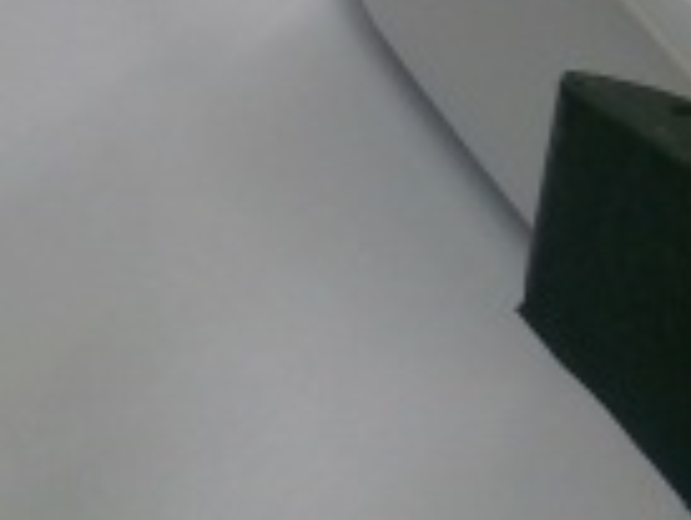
Hey, which is nearer the camera, the spot at pixel x=259, y=189 or the spot at pixel x=683, y=401?

spot at pixel x=683, y=401

What's the z-distance of the spot at pixel x=163, y=68 from the camera in cm? Round it. Digits only.

20

Estimate, in the real 3D scene, the distance from the spot at pixel x=143, y=234 to the spot at pixel x=683, y=401. (Unit: cm) Round it. Digits only.

11

Range to the spot at pixel x=239, y=461 in cm? Round it. Digits only.

17

Estimate depth: the spot at pixel x=350, y=466. (Unit: cm) Round it. Digits only.

18

need distance the spot at pixel x=239, y=461 to the spot at pixel x=163, y=68
(Unit: cm) Round it. Digits only.

7

Distance of the spot at pixel x=143, y=234 from the lens in cm? Round it. Digits only.

18

What's the camera's distance to the spot at pixel x=68, y=335 in cm? Round it. Digits only.

17

